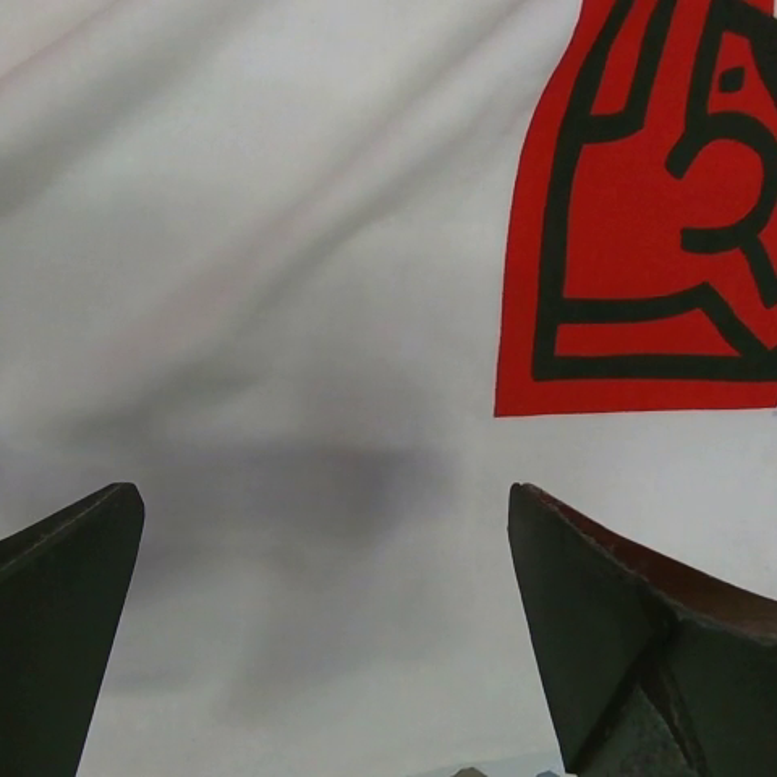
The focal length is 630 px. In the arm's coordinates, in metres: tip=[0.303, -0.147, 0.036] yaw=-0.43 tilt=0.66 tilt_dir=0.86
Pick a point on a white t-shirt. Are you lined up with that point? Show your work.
White t-shirt: pixel (175, 246)
Spot straight below the gripper: (306, 463)
Error right in the picture ≈ -0.032 m
Error up in the picture ≈ 0.058 m
Picture right, in the arm's axes = (cos(yaw), sin(yaw)) = (cos(-0.43), sin(-0.43)) = (0.909, -0.417)
Picture up, in the arm's axes = (-sin(yaw), cos(yaw)) = (0.417, 0.909)
Move = error right × picture right + error up × picture up = -0.032 × (0.909, -0.417) + 0.058 × (0.417, 0.909) = (-0.005, 0.066) m
Target = tip + move = (0.303, -0.147) + (-0.005, 0.066) = (0.298, -0.081) m
Distance to move = √((-0.005)² + 0.066²) = 0.066 m
Lined up (within 0.02 m)? 0.066 ≥ 0.02, so no
